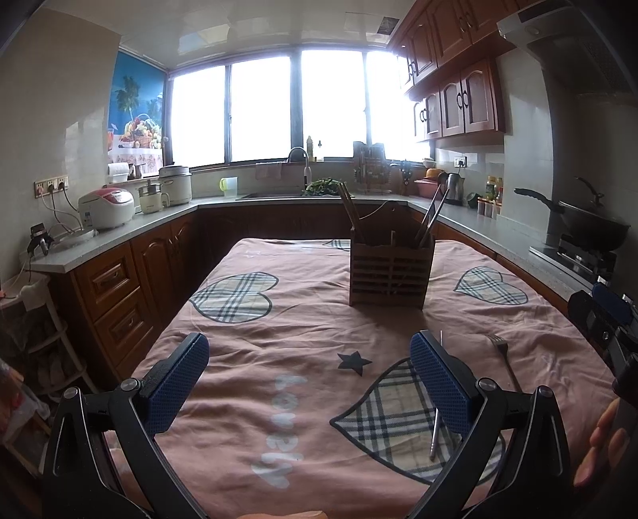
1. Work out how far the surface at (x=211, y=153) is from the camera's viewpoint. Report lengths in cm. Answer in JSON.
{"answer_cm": 213}
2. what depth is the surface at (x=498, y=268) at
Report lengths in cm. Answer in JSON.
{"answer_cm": 53}
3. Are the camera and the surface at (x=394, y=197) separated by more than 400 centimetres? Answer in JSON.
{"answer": false}
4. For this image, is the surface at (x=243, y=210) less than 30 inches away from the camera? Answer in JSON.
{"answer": false}
